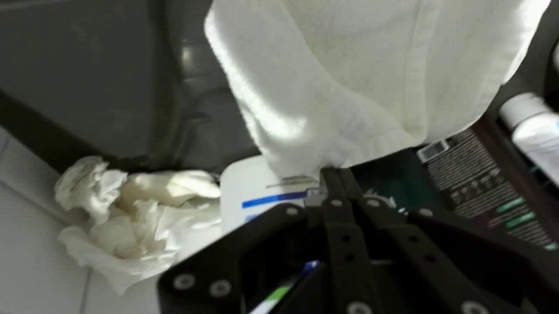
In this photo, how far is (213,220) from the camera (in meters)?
0.278

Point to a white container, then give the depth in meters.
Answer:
[246,185], 0.259 meters

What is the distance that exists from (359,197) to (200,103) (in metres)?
0.134

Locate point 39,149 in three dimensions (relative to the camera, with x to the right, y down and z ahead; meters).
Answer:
(-0.176, -0.005, 0.234)

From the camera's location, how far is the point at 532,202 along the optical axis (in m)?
0.207

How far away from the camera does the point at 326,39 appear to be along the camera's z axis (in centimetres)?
16.3

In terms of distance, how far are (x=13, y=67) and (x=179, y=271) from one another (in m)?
0.170

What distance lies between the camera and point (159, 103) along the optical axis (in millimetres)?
214

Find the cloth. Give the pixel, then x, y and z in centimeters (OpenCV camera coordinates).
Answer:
[349,66], at (3.8, -5.0, 17.4)

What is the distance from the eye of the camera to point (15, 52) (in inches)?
6.72

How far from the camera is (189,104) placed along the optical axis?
21.9 cm

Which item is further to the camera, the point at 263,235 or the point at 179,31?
the point at 179,31

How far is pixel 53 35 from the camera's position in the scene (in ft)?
0.548

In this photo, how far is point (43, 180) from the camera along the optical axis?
24.3 cm

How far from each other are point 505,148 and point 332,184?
0.167 m

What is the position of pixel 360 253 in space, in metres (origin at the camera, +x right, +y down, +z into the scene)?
(0.023, 0.027, 0.090)

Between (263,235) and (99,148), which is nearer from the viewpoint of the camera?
(263,235)

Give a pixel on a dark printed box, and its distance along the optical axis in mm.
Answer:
[476, 183], 238 mm

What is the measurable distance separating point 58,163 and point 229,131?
0.137 meters
